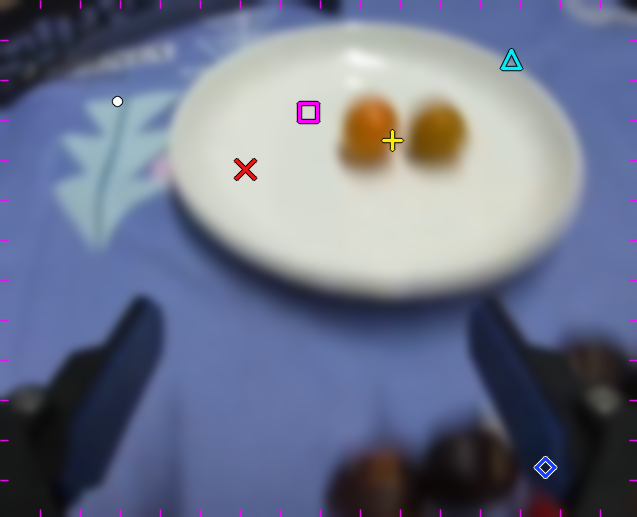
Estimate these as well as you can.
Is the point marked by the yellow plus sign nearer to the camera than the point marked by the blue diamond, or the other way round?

point marked by the blue diamond

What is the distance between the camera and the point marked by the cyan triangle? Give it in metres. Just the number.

0.387

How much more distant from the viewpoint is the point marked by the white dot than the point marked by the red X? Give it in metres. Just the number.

0.063

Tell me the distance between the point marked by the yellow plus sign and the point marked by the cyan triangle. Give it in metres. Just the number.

0.202

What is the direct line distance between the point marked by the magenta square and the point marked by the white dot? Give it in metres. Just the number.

0.163

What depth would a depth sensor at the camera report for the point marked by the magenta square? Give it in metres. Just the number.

0.327

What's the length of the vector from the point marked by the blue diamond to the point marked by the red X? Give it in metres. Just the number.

0.248

